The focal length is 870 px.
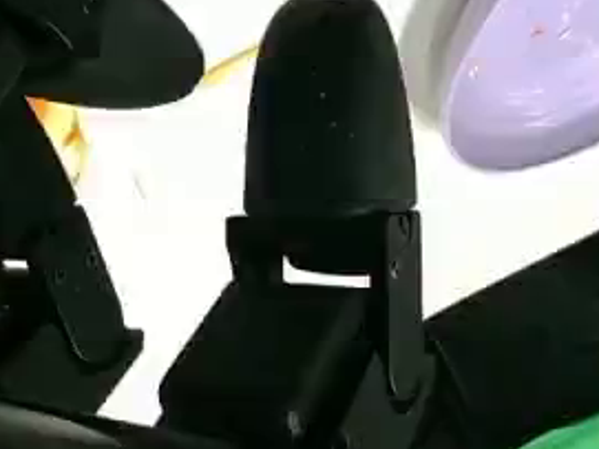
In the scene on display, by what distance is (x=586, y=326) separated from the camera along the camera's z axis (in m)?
0.904

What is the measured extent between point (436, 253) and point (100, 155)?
270 millimetres

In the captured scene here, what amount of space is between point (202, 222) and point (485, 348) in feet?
1.892

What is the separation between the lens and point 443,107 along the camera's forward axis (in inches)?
13.14

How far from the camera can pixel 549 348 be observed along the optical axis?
0.891 meters

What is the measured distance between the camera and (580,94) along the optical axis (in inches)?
16.28

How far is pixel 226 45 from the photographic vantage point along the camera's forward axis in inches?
11.55

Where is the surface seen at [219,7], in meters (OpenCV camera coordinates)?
(-0.025, -0.068, 0.277)

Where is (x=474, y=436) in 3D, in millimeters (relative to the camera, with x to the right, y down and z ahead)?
(169, 207, 829)

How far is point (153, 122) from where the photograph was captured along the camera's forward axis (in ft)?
1.012

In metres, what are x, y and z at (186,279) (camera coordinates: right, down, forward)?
(-0.054, 0.027, 0.418)

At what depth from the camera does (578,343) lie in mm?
894

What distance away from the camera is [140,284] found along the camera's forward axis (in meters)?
0.401

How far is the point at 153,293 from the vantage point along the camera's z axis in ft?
1.354
